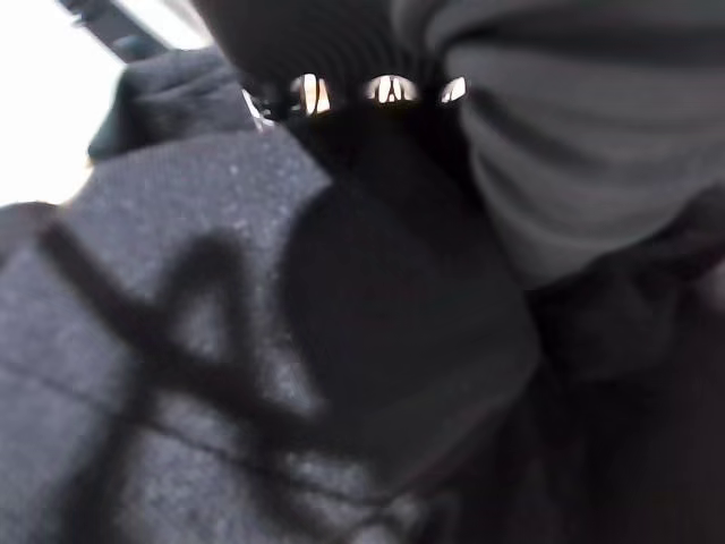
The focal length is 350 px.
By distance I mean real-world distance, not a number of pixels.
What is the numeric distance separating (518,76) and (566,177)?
0.025m

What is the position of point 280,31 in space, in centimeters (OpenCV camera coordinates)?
(-1.7, -4.9, 6.7)

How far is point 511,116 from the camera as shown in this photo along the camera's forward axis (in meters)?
0.066

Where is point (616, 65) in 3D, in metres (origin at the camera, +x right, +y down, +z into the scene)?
(0.035, -0.032, 0.051)

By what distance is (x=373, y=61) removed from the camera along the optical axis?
0.232 ft

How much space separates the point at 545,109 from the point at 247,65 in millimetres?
58

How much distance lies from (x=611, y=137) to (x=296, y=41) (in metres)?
0.060

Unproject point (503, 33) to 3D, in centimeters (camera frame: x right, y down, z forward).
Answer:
(2.0, -4.0, 5.5)

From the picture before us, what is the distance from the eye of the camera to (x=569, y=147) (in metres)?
0.067

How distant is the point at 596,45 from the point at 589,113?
0.44 inches

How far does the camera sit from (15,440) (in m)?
0.097

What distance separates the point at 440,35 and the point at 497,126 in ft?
0.065

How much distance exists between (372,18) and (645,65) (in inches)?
1.72

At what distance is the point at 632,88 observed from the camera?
5.3 centimetres

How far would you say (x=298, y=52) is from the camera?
7.1cm

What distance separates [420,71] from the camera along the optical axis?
71 millimetres

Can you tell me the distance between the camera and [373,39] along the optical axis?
0.066 m

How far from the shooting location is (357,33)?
0.215ft
